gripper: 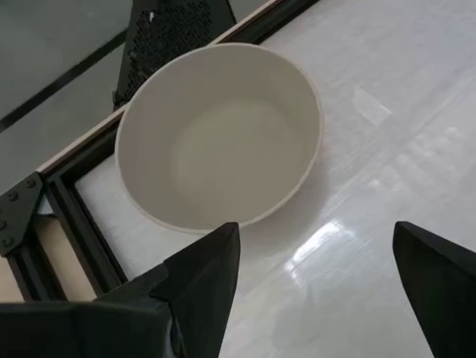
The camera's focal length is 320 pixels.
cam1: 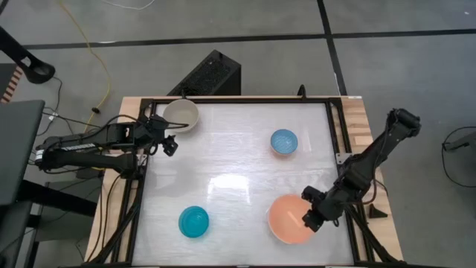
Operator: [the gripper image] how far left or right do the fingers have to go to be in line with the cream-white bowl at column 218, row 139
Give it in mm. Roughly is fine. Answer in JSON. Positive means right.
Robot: {"right_mm": -81}
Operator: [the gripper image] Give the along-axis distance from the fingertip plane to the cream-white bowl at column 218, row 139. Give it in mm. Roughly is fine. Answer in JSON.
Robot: {"estimate_mm": 231}
